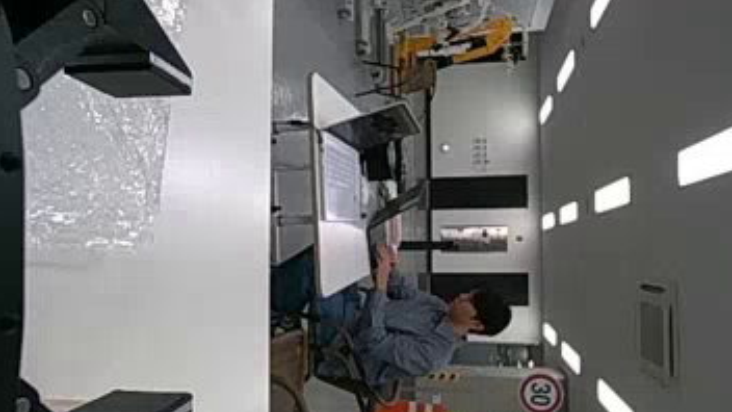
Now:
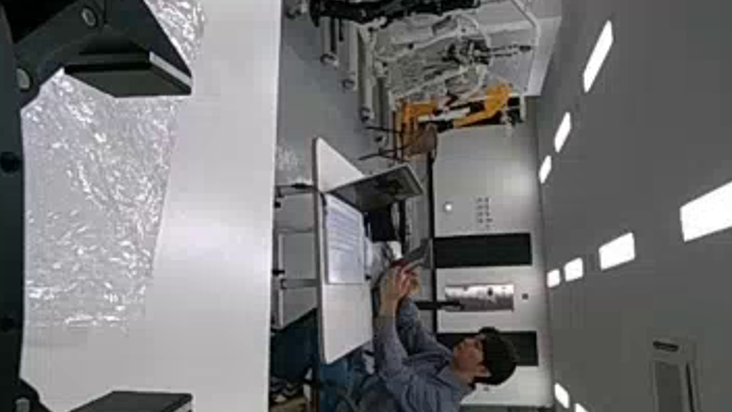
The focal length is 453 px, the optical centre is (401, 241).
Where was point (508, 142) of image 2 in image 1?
[509, 80]
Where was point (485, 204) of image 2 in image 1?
[483, 145]
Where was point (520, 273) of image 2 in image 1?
[516, 216]
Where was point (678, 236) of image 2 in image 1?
[674, 181]
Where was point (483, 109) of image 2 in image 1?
[484, 44]
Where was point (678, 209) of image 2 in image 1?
[676, 154]
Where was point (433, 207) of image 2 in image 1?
[430, 146]
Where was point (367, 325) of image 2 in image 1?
[362, 262]
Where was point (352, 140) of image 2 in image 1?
[348, 75]
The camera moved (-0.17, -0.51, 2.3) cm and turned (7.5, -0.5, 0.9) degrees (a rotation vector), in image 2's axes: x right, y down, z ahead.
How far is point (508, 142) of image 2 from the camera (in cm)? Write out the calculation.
In image 1: (509, 80)
Lens distortion: small
Without the rotation = (509, 80) rotated by (-7.5, 0.5, -0.9) degrees = (507, 142)
Disparity in x = 507 - 508 = -1 px, too small to triangulate
Depth: about 677.0 cm
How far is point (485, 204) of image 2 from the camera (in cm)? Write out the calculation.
In image 1: (483, 145)
Lens distortion: small
Without the rotation = (483, 145) rotated by (-7.5, 0.5, -0.9) degrees = (484, 204)
Disparity in x = 484 - 485 = -1 px, too small to triangulate
Depth: about 679.2 cm
